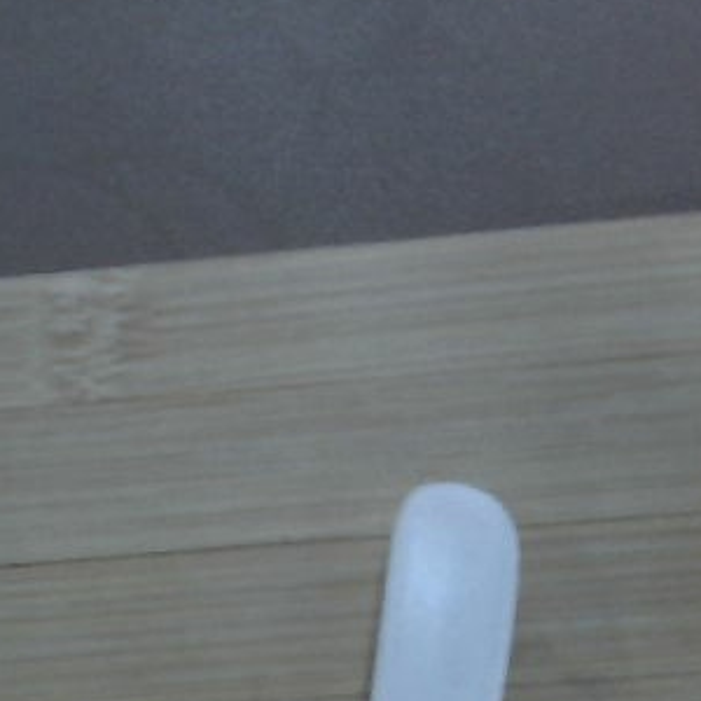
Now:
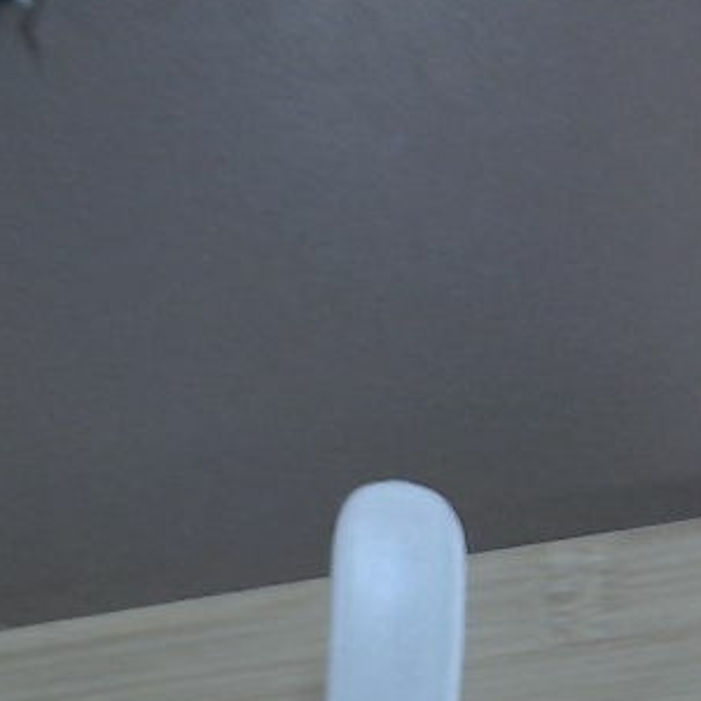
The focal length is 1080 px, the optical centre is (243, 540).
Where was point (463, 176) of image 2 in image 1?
out of view
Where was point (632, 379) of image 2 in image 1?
[215, 78]
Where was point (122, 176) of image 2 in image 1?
out of view
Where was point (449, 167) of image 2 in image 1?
out of view
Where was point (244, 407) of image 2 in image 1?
out of view
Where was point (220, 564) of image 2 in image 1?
out of view
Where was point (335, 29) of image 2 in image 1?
out of view
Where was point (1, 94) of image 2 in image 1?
out of view
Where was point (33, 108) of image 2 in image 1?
out of view
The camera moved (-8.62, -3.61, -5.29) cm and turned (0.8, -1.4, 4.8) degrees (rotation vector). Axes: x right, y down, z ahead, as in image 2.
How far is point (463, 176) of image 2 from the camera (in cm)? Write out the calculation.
Same point in image 1: out of view, so can't triangulate
Depth ≈ 22.5 cm
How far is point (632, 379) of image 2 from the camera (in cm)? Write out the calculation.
Same point in image 1: (215, 78)
Lens distortion: small
Corrected for the turn = (215, 78) rotated by (-0.8, 1.4, -4.8) degrees = (204, 99)
Shift in x = 204 - 632 = -428 px
Pixels from centre = 204 - 243 = -39 px
Depth = (focal length × move right - pixels from centre × move ahead) / shift = (1080 × (-8.62) - (-39) × (-5.29)) / (-428) = (-9309.6 - 206.31) / (-428) = -9515.91 / (-428) = 22.2 cm
